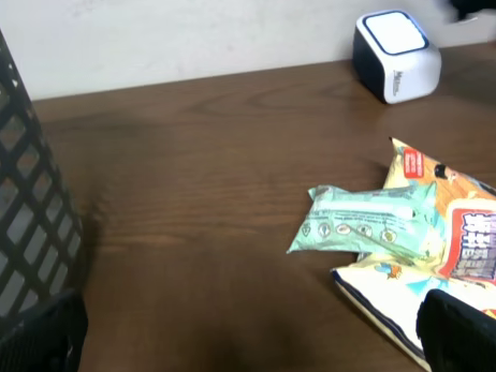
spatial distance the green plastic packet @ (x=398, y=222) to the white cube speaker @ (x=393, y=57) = 0.276 m
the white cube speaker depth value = 0.457 m
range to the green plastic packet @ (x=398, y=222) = 0.279 m
